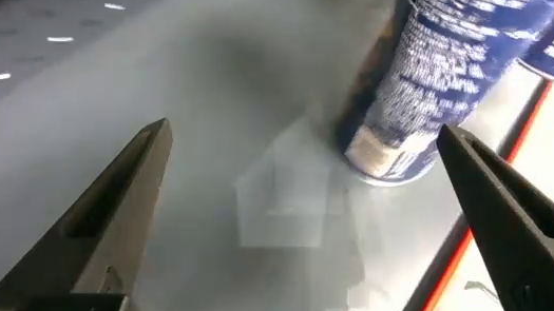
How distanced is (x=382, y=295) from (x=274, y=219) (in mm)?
75

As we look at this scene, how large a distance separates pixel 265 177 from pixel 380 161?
0.074m

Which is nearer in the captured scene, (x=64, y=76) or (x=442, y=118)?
(x=442, y=118)

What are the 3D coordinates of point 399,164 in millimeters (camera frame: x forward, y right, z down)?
(197, 70, 5)

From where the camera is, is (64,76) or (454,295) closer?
(454,295)

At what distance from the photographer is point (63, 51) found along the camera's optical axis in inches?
10.29

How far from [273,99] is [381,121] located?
0.328ft

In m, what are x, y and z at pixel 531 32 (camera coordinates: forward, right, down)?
(0.120, 0.091, -0.044)

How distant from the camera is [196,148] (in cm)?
23.6

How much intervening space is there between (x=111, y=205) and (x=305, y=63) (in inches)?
8.56

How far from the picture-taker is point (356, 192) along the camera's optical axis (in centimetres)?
22.4

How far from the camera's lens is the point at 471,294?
0.201m

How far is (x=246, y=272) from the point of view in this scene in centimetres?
19.7

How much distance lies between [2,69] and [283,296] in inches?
9.84

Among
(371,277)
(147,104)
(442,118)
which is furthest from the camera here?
(147,104)

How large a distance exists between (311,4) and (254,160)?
0.561 ft

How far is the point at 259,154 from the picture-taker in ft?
0.771

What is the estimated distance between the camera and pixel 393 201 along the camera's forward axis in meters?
0.222

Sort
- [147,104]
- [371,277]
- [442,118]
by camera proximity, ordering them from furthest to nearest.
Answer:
1. [147,104]
2. [371,277]
3. [442,118]

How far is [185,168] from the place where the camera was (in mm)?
228

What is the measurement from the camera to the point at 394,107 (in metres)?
0.169

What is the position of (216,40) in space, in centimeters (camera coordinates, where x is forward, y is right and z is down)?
(28.3, -5.0, -9.5)

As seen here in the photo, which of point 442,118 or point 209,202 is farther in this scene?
point 209,202
